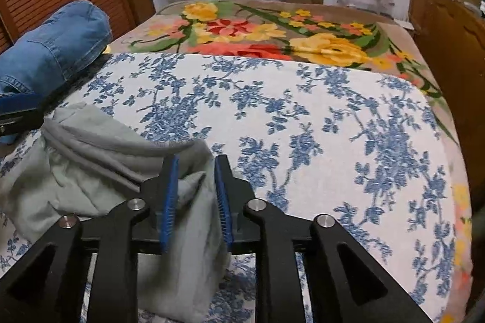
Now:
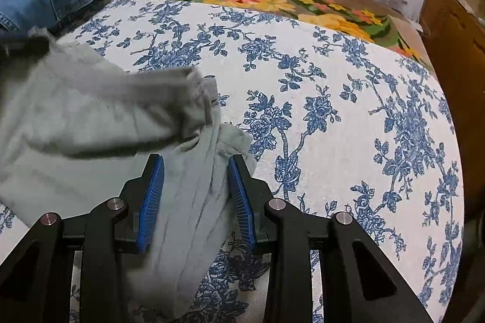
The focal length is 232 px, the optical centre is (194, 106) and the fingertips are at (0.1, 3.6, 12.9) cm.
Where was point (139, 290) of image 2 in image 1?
[162, 305]
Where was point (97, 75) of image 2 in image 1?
[108, 137]
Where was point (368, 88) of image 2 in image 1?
[349, 116]
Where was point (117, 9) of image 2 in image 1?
[118, 65]
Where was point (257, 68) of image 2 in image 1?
[247, 115]
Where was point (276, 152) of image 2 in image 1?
[266, 188]
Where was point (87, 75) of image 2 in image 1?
[99, 138]
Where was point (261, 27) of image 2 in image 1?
[249, 74]
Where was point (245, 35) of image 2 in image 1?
[235, 84]
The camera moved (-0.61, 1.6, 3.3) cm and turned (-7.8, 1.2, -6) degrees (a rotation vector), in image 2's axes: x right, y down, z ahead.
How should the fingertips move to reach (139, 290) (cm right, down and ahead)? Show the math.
Same point in image 1: (162, 305)
Lens distortion: too large to triangulate
Depth ≈ 8.3 cm
Right of the camera ≈ -2.7 cm
Down from the camera ≈ 8.9 cm
Offset = (right, down, depth) − fingertips = (-2.7, 8.9, 8.3) − (0.1, 3.6, 12.9) = (-2.8, 5.3, -4.6) cm
If I closed now, would that point be between the fingertips? no
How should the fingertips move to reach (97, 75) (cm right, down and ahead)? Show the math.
Same point in image 1: (108, 137)
Lens distortion: too large to triangulate
Depth ≈ 16.6 cm
Right of the camera ≈ -7.5 cm
Down from the camera ≈ -2.4 cm
Offset = (right, down, depth) − fingertips = (-7.5, -2.4, 16.6) − (0.1, 3.6, 12.9) = (-7.6, -6.0, 3.7) cm
If I closed now, would that point be between the fingertips? no
